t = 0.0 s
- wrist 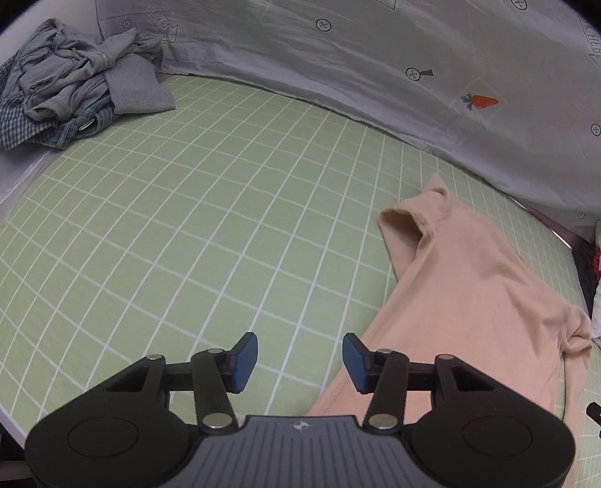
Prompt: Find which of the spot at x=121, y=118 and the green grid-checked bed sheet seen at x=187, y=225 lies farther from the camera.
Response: The spot at x=121, y=118

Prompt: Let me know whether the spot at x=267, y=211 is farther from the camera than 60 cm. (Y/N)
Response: N

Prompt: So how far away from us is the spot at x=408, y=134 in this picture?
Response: 47.8 cm

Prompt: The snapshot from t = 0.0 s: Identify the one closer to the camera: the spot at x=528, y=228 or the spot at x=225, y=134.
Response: The spot at x=225, y=134

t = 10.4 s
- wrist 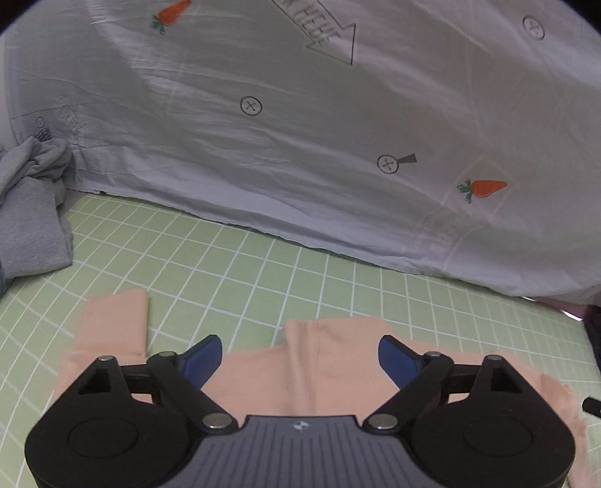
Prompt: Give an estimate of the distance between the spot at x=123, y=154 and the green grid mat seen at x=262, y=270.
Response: 33.2 cm

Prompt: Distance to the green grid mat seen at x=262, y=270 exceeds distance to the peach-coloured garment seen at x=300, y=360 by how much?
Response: 7.6 cm

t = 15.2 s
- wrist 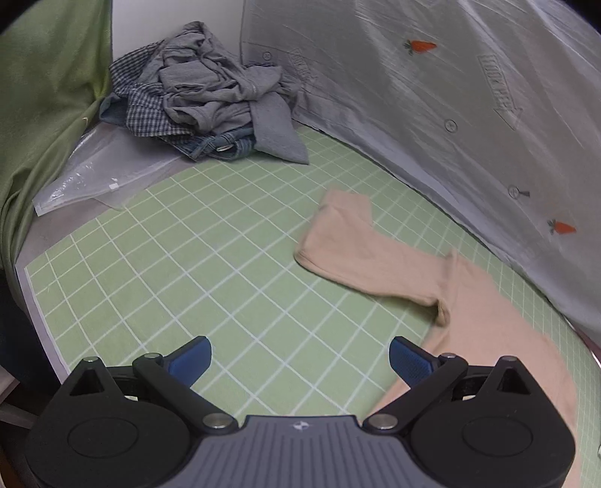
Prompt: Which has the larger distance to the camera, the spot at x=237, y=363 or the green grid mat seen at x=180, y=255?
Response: The green grid mat seen at x=180, y=255

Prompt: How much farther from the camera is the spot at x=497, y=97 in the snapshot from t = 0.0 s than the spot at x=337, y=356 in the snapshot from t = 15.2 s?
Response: 5.2 cm

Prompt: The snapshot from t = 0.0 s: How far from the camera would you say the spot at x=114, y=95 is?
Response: 32.1 cm

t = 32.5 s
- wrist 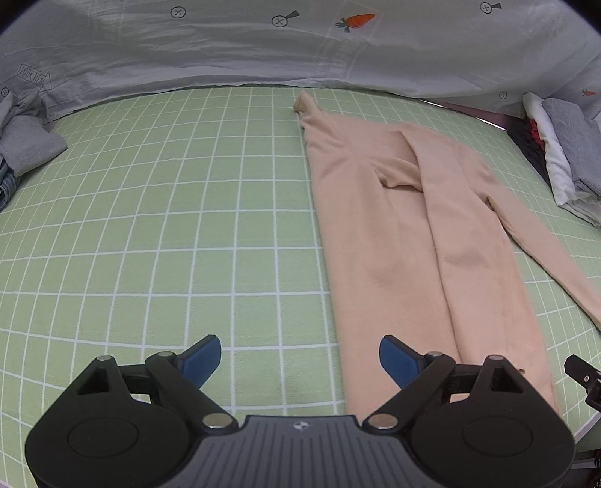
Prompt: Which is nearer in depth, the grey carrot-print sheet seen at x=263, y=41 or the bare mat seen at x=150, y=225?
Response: The bare mat

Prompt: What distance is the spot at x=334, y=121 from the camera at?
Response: 38.1 cm

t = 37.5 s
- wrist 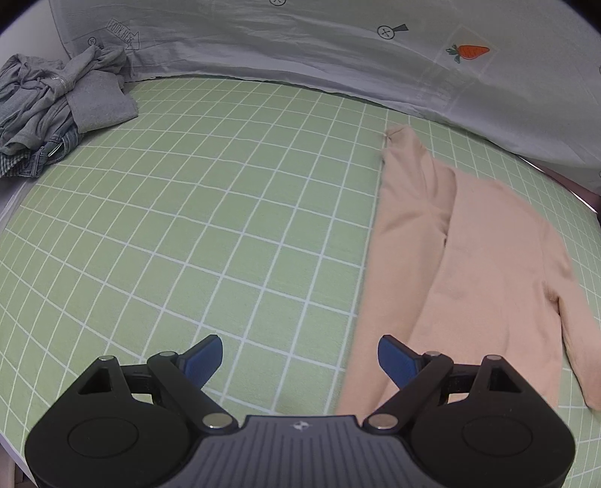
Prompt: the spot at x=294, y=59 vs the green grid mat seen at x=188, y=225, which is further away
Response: The spot at x=294, y=59

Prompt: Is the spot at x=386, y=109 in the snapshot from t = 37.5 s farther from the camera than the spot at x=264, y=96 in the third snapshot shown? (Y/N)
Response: N

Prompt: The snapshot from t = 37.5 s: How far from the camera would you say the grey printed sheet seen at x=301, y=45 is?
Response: 37.3 cm

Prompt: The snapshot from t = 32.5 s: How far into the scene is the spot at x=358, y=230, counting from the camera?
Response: 26.7 cm

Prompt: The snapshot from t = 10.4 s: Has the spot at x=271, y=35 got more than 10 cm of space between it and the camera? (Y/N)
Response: Y

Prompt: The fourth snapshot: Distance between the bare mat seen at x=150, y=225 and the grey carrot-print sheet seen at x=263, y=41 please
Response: 41.3 cm

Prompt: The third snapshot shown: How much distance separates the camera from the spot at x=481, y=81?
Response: 34.4 cm

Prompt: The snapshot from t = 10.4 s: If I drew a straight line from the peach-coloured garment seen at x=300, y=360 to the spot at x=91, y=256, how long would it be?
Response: 30.1 cm

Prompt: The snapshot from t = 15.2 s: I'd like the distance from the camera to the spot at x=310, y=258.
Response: 36.0 cm

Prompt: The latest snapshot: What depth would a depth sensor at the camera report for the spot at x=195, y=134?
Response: 33.5 cm

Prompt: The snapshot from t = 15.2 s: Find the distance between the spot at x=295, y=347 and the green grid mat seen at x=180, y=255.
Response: 17.7 cm

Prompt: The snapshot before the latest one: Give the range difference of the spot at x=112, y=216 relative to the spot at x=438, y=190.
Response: -4.1 cm

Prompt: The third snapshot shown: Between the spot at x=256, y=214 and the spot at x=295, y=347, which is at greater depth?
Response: The spot at x=256, y=214

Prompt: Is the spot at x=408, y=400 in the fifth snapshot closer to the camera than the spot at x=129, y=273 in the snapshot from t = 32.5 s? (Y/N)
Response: Y

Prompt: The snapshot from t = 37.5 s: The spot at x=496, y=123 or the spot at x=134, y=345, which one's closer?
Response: The spot at x=134, y=345

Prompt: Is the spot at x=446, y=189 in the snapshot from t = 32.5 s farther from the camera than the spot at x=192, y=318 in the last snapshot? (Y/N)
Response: Y

